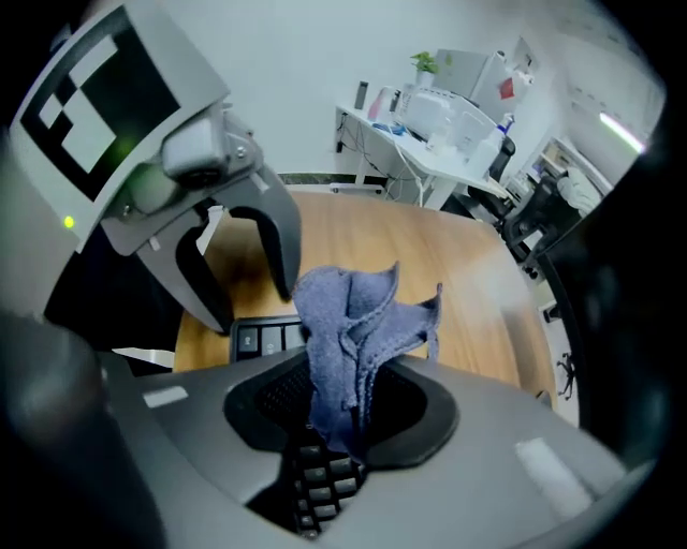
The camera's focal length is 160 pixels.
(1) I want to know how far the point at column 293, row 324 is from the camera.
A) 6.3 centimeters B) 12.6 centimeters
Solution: B)
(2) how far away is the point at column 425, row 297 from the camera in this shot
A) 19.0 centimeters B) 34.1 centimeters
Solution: A)
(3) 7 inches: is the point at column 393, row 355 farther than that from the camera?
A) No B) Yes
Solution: A)
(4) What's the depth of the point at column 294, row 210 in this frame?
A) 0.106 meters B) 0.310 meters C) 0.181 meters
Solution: A)
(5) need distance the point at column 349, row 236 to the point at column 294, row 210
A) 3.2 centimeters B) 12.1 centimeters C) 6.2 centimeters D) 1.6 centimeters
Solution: B)
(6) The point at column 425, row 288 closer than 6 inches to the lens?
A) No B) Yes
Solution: A)
